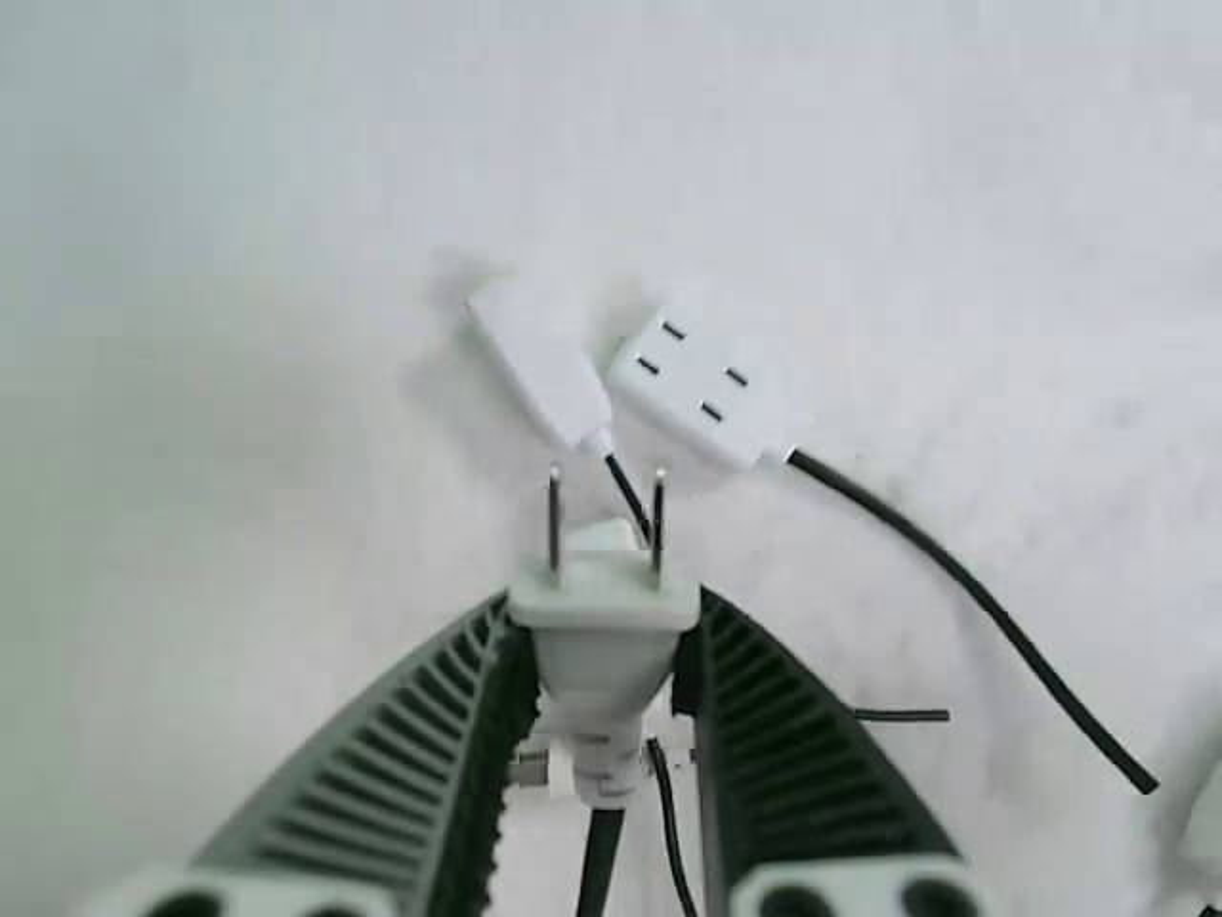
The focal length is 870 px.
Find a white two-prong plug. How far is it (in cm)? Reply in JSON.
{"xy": [604, 610], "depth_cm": 11.7}
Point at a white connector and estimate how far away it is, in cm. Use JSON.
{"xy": [548, 367], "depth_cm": 23.7}
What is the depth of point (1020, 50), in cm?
23.8
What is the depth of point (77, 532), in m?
0.25
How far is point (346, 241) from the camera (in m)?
0.24
